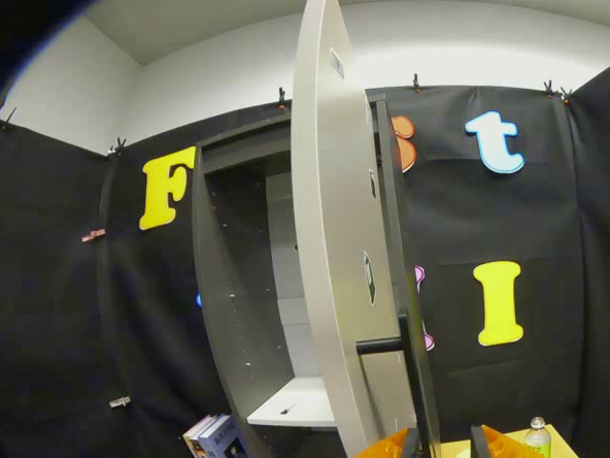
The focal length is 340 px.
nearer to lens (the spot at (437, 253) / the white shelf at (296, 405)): The white shelf at (296, 405).
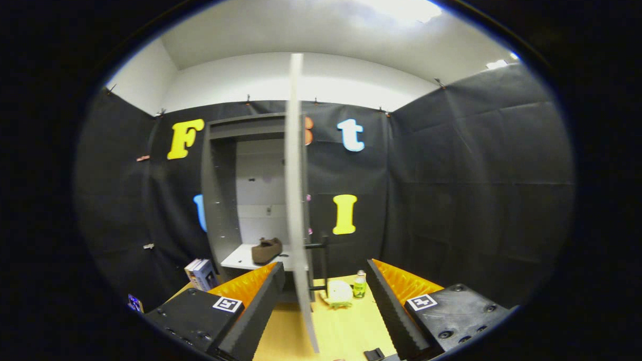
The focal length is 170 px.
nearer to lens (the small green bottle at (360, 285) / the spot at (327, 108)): The small green bottle at (360, 285).
